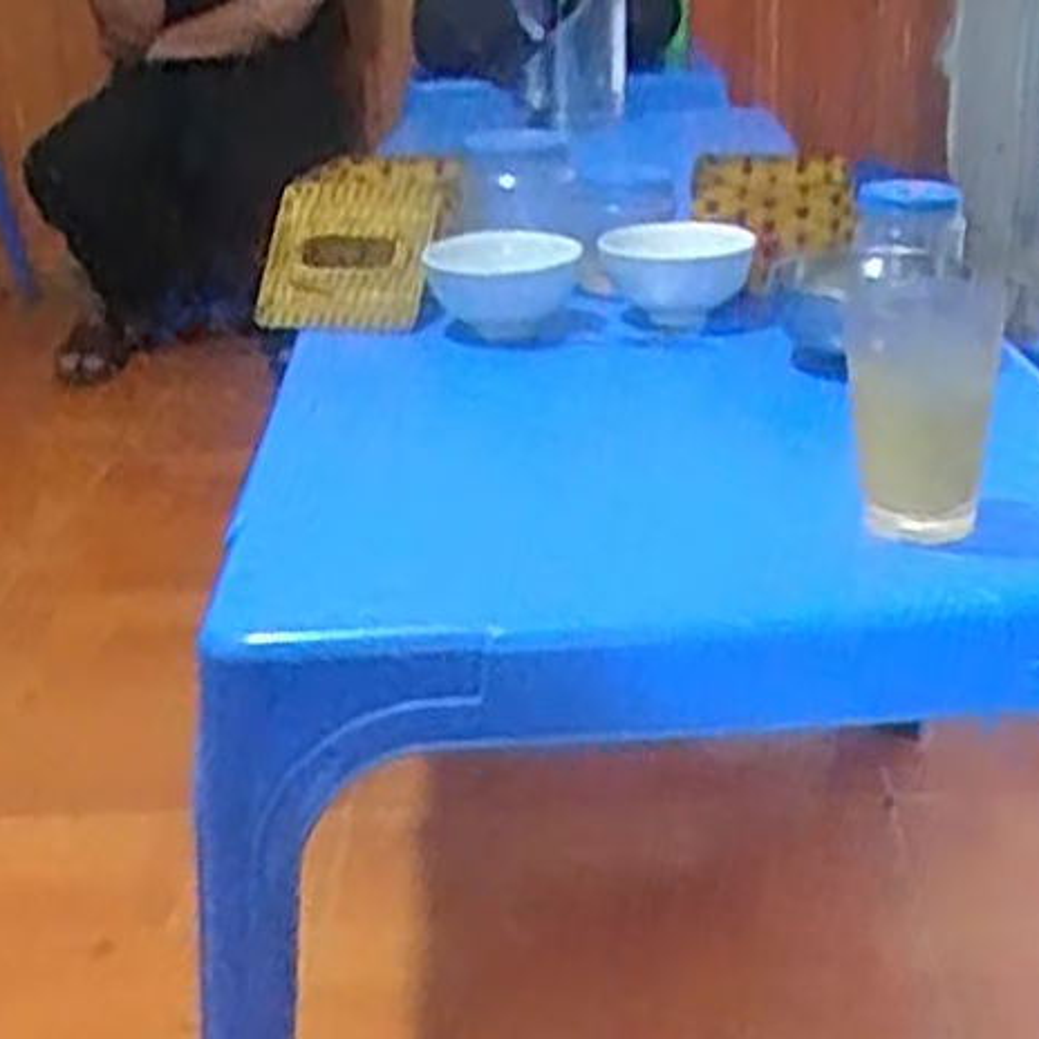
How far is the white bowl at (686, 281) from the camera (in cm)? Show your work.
Edge pixels: (597, 256), (755, 256)
Actual span ≈ 11.9 cm
Span in pixels = 755 - 597 = 158 px
Focal length ≈ 1640 px
Depth = focal length · actual span / span in pixels = 1640 · 11.9 / 158 = 123.5 cm
